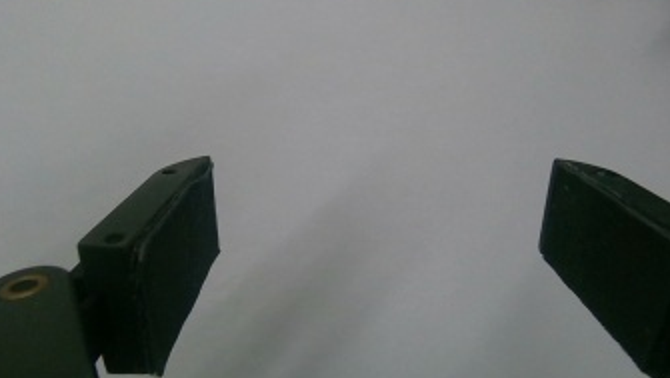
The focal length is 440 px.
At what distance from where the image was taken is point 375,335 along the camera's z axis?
0.159 meters

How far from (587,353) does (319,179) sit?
0.125 m

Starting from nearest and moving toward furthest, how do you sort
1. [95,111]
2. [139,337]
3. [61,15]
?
[139,337], [95,111], [61,15]

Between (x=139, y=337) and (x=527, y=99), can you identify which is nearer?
(x=139, y=337)

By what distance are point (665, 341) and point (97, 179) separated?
18.1 centimetres

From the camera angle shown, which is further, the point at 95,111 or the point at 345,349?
the point at 95,111

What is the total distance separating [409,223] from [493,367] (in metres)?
0.062

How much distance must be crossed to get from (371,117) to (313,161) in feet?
0.125

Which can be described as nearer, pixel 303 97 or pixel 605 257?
pixel 605 257

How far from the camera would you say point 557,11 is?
26.5 cm

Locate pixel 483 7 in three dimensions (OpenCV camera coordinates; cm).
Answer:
(8.9, -10.9, 25.7)

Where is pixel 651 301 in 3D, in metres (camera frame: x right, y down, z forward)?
(0.052, 0.018, 0.071)

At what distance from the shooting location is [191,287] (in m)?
0.090

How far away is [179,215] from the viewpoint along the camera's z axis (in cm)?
8.3

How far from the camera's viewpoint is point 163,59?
0.203 m

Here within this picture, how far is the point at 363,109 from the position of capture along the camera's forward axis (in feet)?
0.680

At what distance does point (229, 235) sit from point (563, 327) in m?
0.135

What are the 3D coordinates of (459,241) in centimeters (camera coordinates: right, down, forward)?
(5.2, 2.2, 18.1)

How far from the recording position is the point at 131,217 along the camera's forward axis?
3.01 inches

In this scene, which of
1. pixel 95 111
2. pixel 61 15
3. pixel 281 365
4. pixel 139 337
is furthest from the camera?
pixel 61 15

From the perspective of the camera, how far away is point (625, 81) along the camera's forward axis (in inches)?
9.54

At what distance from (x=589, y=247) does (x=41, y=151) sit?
192 millimetres

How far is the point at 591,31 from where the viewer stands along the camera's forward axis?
0.852 ft
